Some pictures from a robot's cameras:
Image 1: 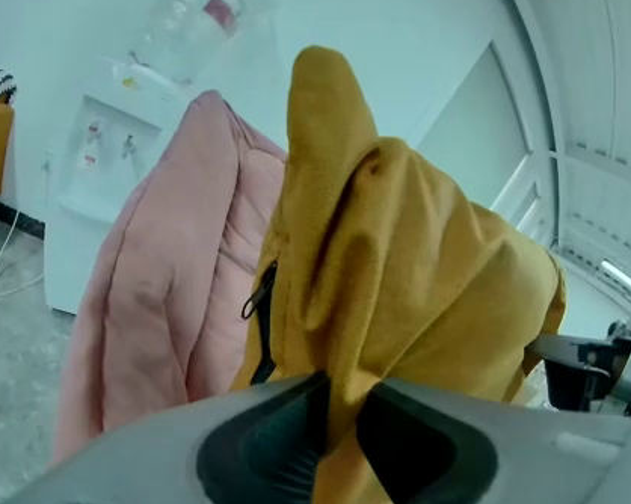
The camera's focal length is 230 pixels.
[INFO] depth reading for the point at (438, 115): 123.8 cm
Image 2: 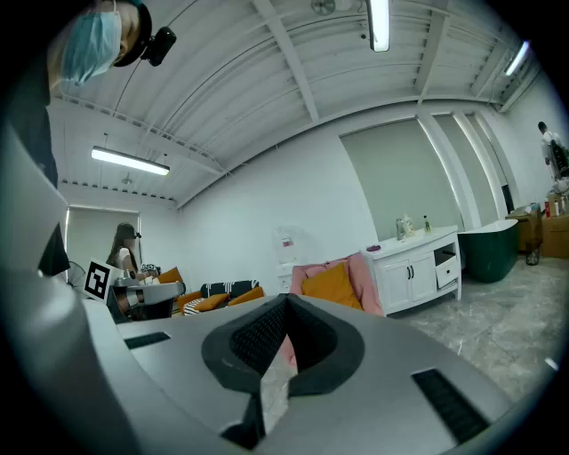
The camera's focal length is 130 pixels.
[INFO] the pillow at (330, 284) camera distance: 90.1 cm
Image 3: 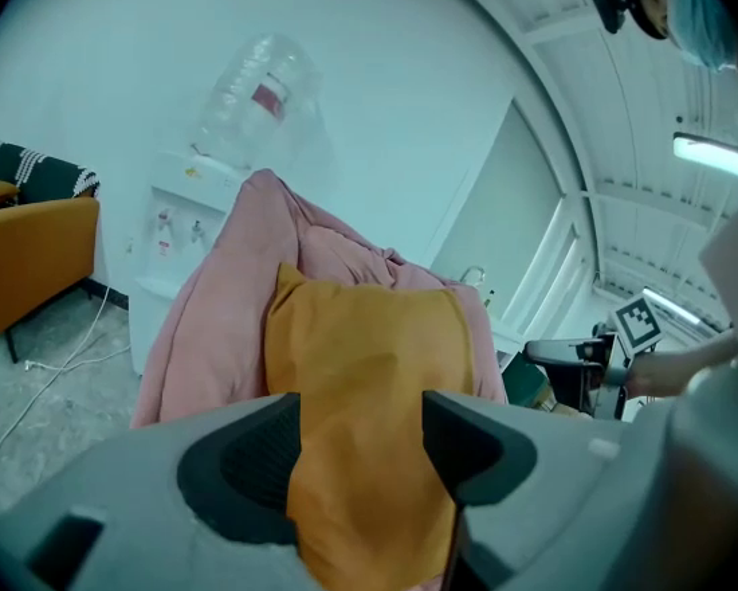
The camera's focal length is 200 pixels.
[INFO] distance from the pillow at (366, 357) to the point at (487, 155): 164.9 cm
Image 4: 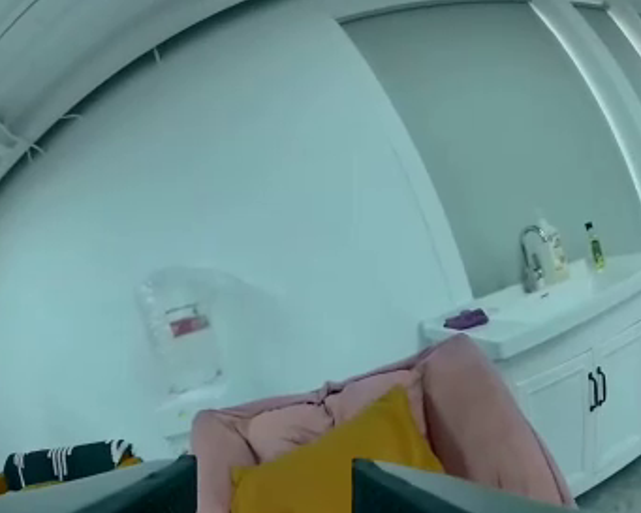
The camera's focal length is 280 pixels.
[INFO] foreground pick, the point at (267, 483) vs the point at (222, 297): The point at (267, 483)
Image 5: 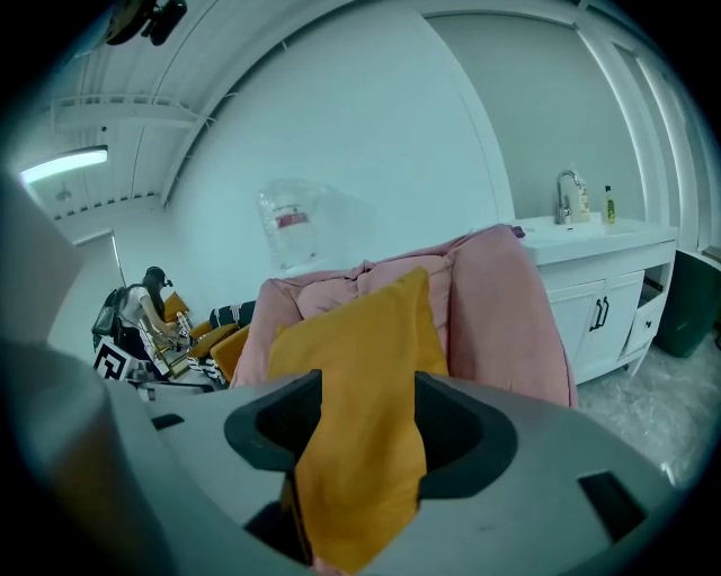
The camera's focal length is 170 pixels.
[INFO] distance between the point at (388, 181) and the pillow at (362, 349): 89.7 cm
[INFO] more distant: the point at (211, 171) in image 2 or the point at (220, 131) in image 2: The point at (211, 171) in image 2
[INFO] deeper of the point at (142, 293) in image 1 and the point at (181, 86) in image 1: The point at (181, 86) in image 1
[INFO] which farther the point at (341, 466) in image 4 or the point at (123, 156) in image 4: The point at (123, 156) in image 4
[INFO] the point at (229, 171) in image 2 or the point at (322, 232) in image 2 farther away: The point at (229, 171) in image 2
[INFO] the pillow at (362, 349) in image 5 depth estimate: 22.2 cm
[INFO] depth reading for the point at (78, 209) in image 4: 134.2 cm
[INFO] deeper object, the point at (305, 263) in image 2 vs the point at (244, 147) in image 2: The point at (244, 147) in image 2
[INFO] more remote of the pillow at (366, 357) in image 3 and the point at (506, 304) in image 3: The point at (506, 304) in image 3
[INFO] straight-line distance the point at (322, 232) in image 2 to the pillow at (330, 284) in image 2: 95.0 cm
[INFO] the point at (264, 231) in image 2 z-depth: 210.7 cm
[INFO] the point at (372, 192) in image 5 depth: 86.6 cm
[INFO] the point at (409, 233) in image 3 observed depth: 110.5 cm
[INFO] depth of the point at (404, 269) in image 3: 43.6 cm
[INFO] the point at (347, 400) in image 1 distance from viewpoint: 8.3 cm
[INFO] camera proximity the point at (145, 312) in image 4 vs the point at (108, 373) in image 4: The point at (145, 312) in image 4
